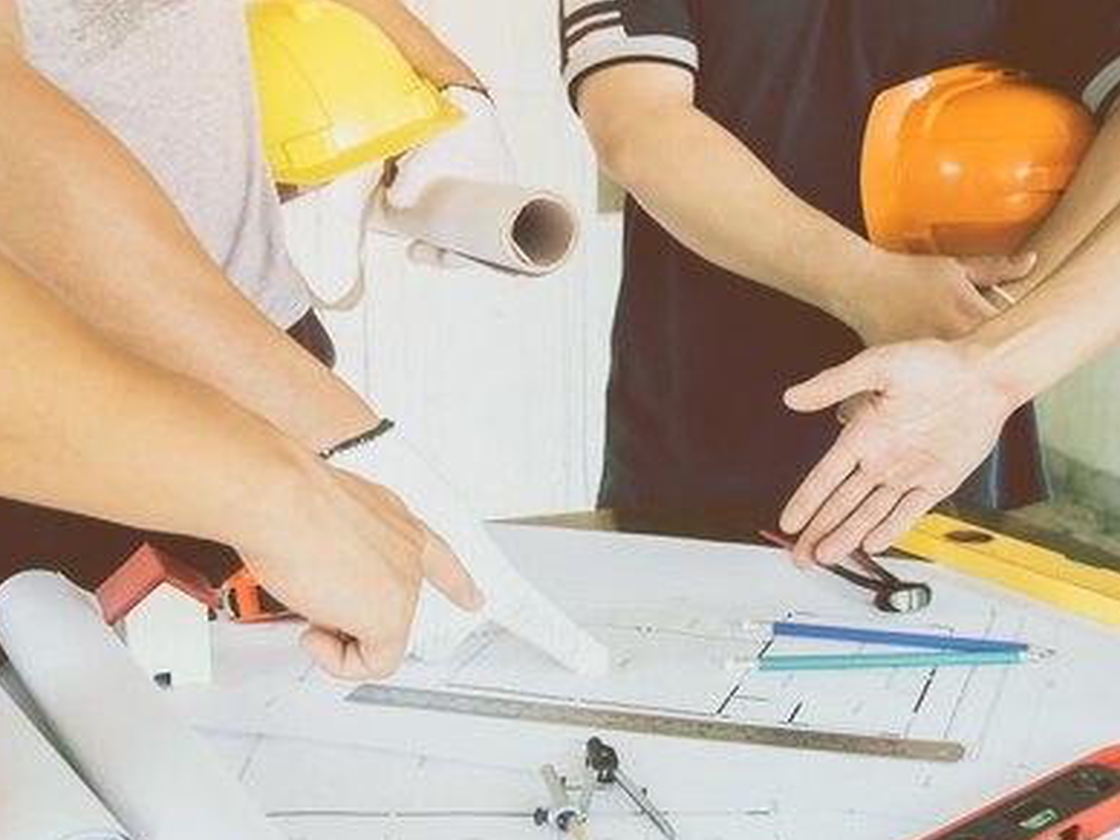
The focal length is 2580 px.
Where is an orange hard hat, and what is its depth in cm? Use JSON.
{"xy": [968, 160], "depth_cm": 214.5}
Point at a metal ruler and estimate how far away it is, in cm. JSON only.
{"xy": [653, 723], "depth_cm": 143.4}
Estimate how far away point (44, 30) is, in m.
2.049
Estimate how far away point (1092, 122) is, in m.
2.200
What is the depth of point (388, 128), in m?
2.180
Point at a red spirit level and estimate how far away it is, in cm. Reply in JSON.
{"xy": [1014, 835], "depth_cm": 126.6}
